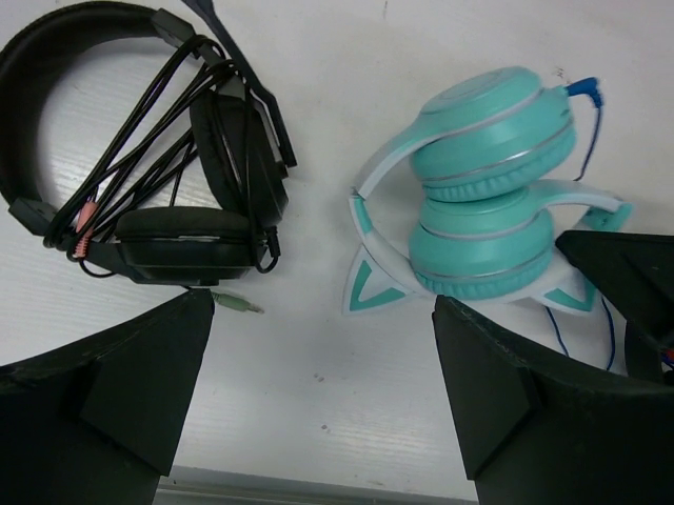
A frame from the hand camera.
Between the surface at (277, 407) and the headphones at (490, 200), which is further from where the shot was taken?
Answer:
The surface at (277, 407).
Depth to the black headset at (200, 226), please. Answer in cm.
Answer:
22.8cm.
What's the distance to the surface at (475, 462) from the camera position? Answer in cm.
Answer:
10.5cm.
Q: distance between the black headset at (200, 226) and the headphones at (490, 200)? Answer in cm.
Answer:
15.6cm.
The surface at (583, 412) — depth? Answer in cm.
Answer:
5.8cm.
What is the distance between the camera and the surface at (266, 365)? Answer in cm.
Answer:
31.3cm.
